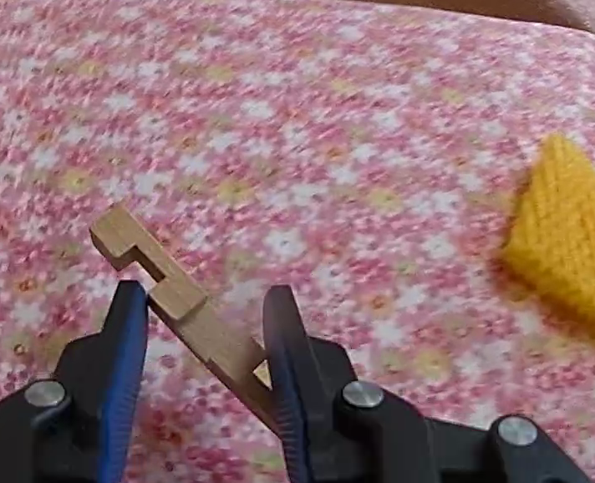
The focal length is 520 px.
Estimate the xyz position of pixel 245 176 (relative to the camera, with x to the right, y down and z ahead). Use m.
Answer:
(-0.020, -0.025, 0.198)

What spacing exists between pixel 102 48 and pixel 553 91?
0.862ft

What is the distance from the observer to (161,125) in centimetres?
20.4

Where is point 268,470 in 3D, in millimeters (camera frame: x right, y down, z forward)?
(-6, 68, 141)

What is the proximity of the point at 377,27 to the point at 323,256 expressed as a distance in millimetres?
160

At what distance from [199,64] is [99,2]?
0.253 ft

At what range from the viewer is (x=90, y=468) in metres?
0.065

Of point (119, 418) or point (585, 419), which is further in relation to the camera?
point (585, 419)

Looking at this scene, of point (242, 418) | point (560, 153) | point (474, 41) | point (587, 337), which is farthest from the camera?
point (474, 41)

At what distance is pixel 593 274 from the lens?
184 mm

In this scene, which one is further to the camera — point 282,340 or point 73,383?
point 282,340

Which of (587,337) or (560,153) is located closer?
(587,337)

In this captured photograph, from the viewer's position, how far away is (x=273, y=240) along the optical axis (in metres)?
0.185

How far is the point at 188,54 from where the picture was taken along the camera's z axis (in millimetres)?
232

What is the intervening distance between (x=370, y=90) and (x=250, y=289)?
125mm

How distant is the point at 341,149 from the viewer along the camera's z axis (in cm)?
21.7

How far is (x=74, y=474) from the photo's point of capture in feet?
0.209

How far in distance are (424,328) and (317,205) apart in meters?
0.062

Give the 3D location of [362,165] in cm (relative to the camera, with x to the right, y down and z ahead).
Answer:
(2.8, -3.1, 21.4)

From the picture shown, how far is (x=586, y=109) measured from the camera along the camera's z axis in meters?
0.280

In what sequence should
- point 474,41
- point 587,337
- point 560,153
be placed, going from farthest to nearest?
point 474,41 → point 560,153 → point 587,337

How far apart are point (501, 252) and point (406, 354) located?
0.066m

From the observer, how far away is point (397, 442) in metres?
0.071
